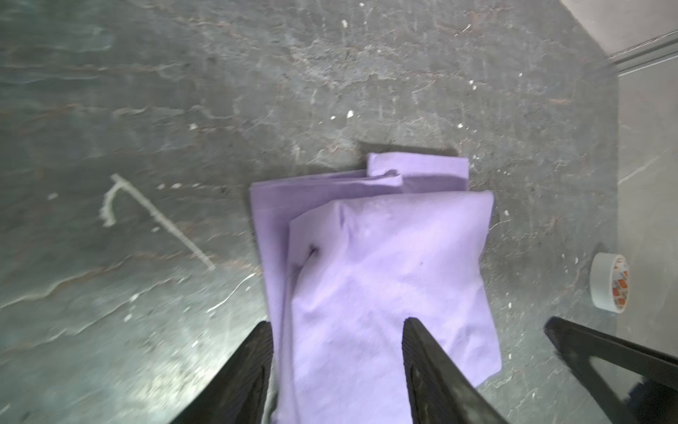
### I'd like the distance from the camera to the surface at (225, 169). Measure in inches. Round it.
about 6 in

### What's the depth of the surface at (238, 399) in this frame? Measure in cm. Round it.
about 7 cm

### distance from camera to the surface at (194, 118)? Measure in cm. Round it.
about 15 cm

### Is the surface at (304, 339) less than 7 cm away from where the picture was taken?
no

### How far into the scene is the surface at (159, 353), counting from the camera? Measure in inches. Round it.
about 5 in

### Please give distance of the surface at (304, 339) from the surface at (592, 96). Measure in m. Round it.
about 0.62 m

